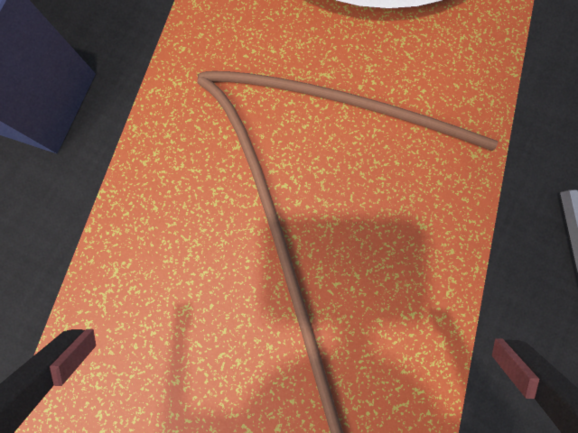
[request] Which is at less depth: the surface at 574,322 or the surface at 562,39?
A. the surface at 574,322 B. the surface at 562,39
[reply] A.
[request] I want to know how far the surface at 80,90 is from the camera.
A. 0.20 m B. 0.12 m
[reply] A.
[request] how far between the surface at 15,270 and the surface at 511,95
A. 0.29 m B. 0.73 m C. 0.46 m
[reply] A.
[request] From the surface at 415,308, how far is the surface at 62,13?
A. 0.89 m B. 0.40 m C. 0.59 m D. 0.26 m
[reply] D.
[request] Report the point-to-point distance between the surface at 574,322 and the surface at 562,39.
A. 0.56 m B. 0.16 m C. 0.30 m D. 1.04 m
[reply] B.
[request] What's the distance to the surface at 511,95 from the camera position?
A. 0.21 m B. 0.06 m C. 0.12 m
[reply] A.
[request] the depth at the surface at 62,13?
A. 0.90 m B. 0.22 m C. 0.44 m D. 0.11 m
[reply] B.
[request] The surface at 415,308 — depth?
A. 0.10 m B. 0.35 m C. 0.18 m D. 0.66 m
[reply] C.
